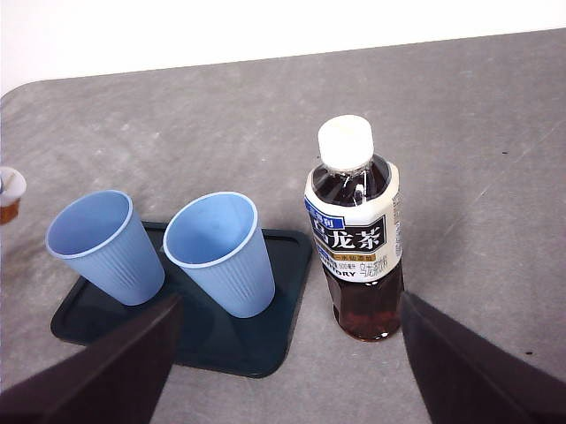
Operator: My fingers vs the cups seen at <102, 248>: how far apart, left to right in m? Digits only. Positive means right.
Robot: -0.163
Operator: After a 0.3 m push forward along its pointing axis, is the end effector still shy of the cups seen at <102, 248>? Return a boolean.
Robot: False
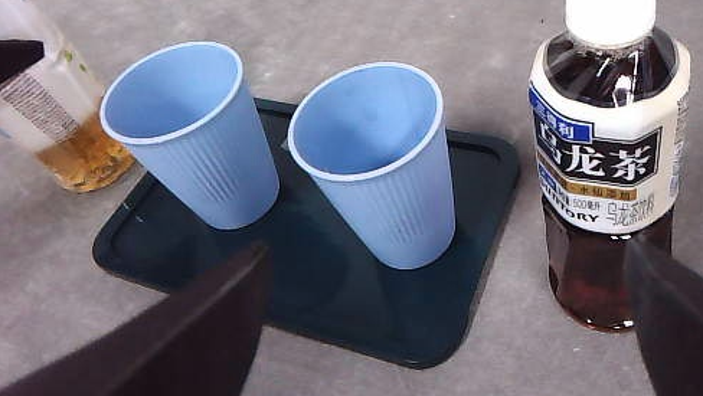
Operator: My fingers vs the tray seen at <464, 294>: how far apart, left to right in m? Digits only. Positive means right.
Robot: 0.010
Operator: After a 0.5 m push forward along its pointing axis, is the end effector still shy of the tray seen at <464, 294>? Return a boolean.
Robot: False
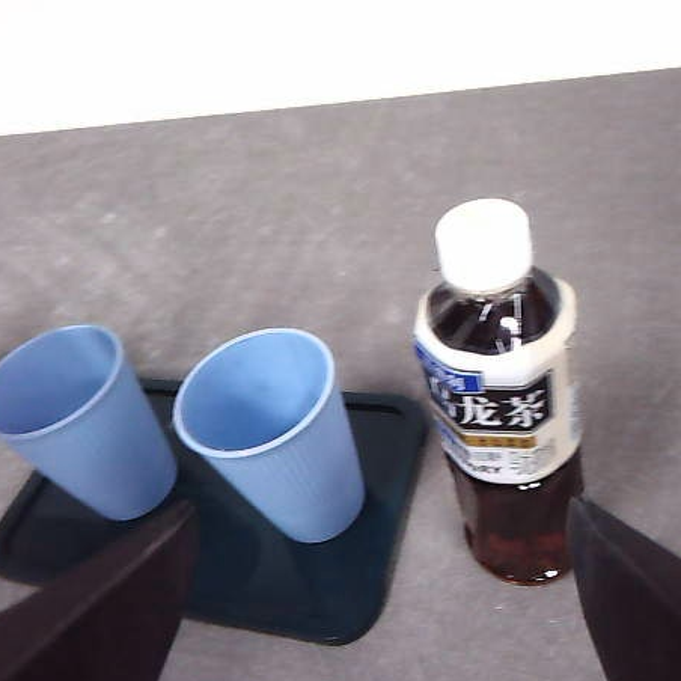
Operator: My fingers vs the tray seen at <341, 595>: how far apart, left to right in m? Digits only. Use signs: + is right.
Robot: -0.022
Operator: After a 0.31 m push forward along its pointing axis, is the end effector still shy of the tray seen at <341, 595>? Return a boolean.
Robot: False
